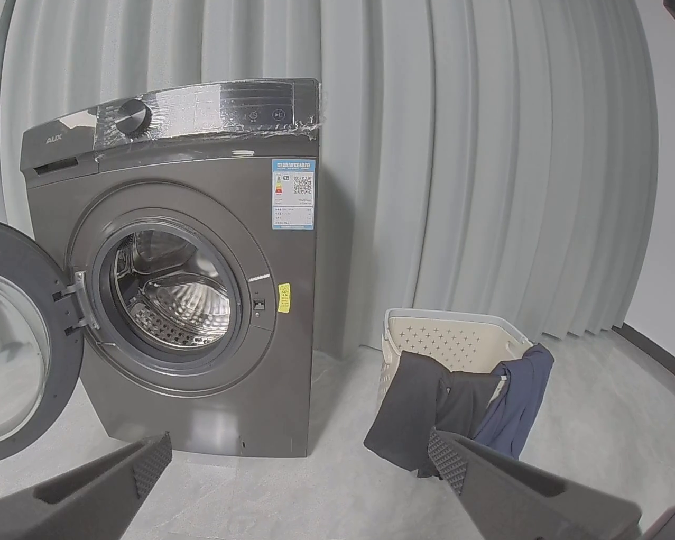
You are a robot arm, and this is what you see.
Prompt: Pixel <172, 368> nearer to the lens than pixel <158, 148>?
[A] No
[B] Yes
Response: A

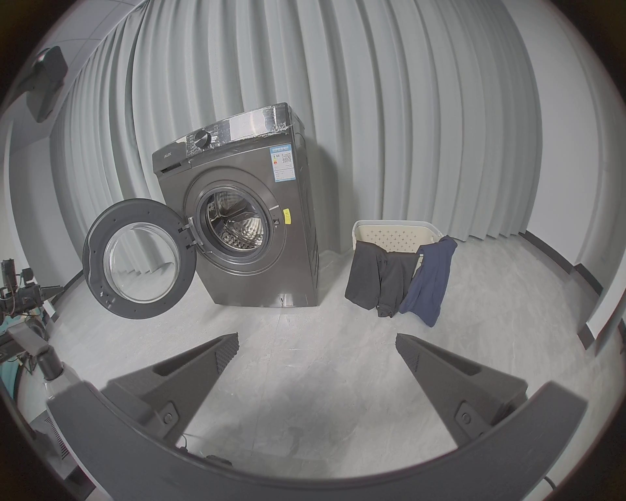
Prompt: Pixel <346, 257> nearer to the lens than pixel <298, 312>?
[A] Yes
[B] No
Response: B

